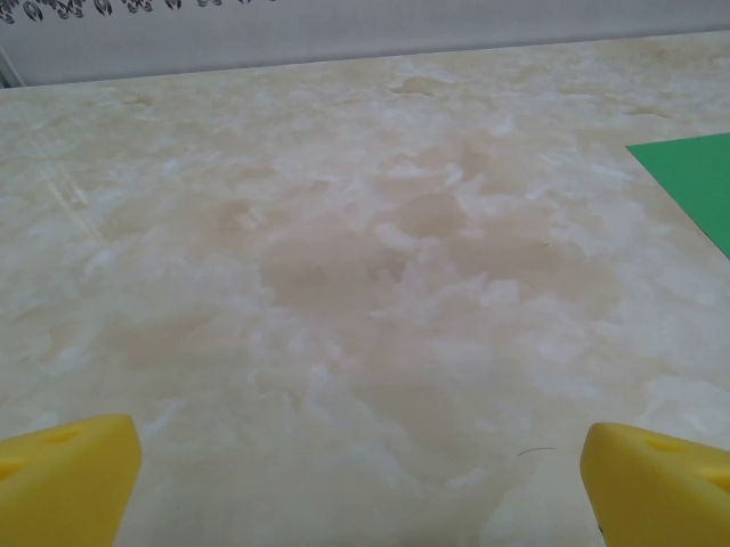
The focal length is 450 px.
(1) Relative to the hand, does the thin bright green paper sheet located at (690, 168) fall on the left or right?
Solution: Right.
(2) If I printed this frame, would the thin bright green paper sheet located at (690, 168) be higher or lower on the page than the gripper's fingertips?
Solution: Higher.
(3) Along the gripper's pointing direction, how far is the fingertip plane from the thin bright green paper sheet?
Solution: ~188 mm.
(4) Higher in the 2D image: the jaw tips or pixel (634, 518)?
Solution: The jaw tips.
